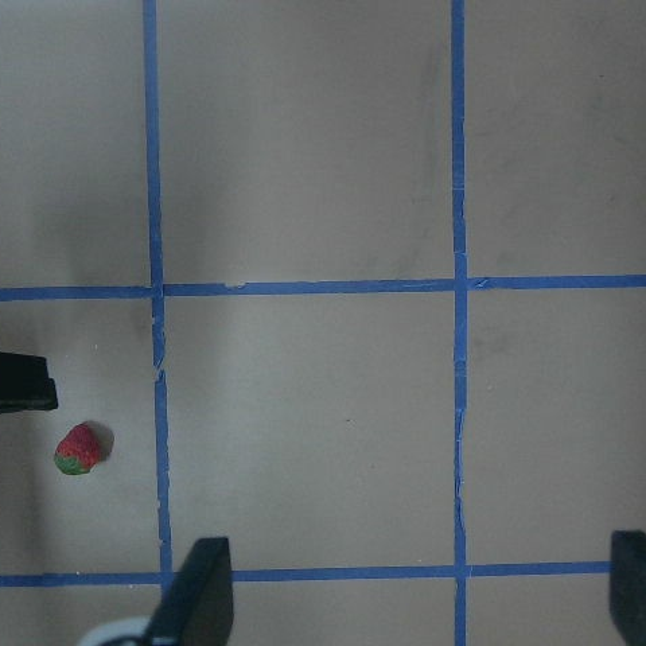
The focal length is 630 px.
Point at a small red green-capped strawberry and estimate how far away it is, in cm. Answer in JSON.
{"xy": [78, 451], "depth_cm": 48.4}
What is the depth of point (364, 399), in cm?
51.0
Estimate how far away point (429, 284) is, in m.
0.505
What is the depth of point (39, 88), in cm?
48.9
